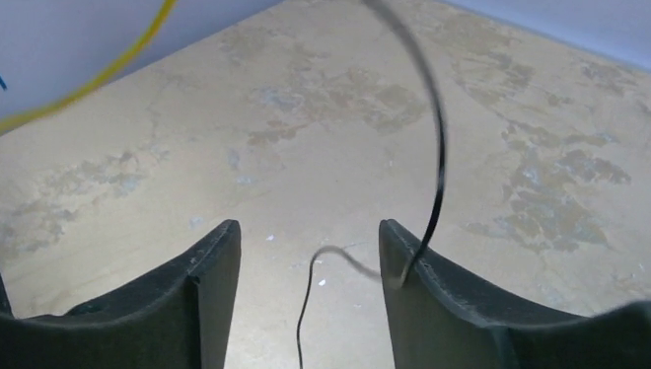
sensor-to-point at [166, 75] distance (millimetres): 635
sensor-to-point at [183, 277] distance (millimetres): 91
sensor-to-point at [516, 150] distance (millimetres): 457
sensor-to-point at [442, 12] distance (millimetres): 674
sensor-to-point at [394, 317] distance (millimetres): 124
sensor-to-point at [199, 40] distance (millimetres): 695
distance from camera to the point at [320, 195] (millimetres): 442
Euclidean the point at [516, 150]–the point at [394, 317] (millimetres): 387
